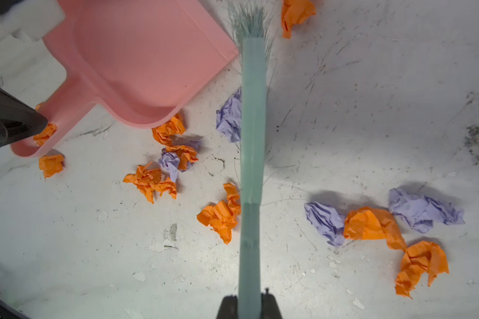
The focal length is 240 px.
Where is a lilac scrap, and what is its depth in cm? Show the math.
Position in the image: (420, 209)
Endpoints: (420, 232), (429, 197)
Size in pixels = √((429 − 420)² + (232 − 197)²) = 36 px
Real size ≈ 2.5 cm
Distance from the camera = focal length × real size / size in pixels = 240 × 2.5 / 36 = 16.7 cm
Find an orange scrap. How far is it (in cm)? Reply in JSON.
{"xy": [297, 8], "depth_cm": 20.8}
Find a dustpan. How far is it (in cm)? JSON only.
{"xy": [138, 44], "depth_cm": 24.7}
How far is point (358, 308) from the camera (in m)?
0.209
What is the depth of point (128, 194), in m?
0.287
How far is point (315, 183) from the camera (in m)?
0.218
